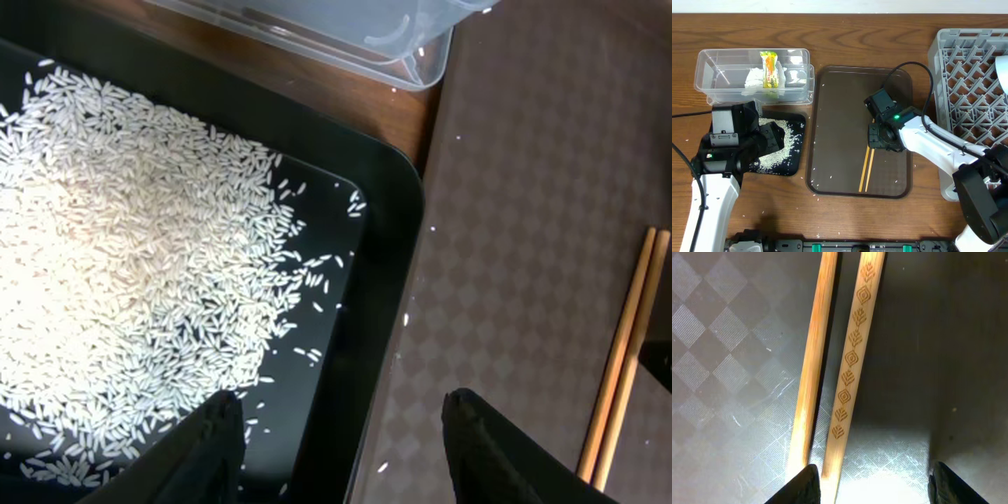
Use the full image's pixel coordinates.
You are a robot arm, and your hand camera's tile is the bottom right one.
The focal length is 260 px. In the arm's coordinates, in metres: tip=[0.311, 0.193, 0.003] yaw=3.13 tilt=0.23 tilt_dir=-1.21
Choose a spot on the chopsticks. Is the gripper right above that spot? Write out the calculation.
Chopsticks: at (849, 369)
Spot straight below the gripper: (873, 466)
Error right in the picture ≈ -0.009 m
Error up in the picture ≈ 0.042 m
Picture right, in the arm's axes = (cos(yaw), sin(yaw)) = (cos(3.13), sin(3.13)) = (-1.000, 0.012)
Picture up, in the arm's axes = (-sin(yaw), cos(yaw)) = (-0.012, -1.000)
Move = error right · picture right + error up · picture up = -0.009 · (-1.000, 0.012) + 0.042 · (-0.012, -1.000) = (0.008, -0.042) m
New position = tip + move = (0.311, 0.193) + (0.008, -0.042) = (0.319, 0.151) m
Distance to move = √(0.008² + (-0.042)²) = 0.043 m
Lined up (within 0.02 m)? 0.043 ≥ 0.02, so no
